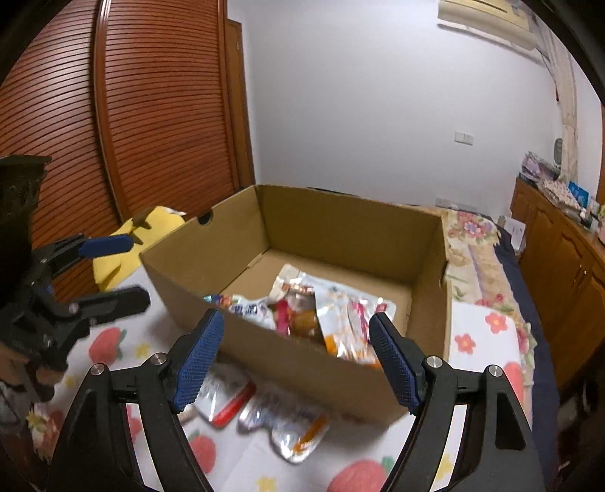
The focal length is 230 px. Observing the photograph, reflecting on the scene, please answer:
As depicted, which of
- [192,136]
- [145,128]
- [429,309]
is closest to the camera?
[429,309]

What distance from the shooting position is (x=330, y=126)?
1.78 metres

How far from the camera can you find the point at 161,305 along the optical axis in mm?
320

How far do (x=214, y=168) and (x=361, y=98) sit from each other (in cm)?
132.4

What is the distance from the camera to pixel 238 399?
7.71 inches

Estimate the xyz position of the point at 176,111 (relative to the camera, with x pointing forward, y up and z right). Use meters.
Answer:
(0.762, 0.593, -0.509)

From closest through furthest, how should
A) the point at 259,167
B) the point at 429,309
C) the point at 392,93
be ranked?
the point at 429,309 → the point at 392,93 → the point at 259,167

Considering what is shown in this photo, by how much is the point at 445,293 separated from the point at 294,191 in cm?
26.4

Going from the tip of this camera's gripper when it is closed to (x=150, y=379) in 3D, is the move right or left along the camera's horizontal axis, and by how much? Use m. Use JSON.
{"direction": "left", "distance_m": 0.051}

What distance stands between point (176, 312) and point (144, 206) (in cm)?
71.8

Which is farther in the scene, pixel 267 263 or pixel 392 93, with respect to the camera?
pixel 392 93

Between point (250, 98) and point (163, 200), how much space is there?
5.404 ft

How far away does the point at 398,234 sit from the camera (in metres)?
0.30

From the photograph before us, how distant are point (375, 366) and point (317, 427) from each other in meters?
0.12

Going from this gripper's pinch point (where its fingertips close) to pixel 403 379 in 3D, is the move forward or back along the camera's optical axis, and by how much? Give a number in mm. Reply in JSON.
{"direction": "back", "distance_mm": 60}

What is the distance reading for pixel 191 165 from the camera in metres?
0.94

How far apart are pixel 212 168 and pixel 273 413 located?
1.12 m

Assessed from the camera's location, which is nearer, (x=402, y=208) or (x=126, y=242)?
(x=126, y=242)

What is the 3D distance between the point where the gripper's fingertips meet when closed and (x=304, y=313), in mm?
141

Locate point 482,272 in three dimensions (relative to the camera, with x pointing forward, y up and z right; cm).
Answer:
(70.3, -8.4, 73.6)

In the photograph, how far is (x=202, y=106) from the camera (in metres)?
0.88

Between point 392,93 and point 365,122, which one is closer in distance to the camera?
point 392,93

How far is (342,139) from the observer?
181.2 cm

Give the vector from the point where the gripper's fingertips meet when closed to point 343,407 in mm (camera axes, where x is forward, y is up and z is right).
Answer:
(45, -105, 42)

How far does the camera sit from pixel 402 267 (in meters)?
0.32

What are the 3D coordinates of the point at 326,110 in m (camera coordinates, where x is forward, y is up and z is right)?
(1.710, 1.193, 0.259)

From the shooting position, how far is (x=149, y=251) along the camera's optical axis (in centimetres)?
23.4
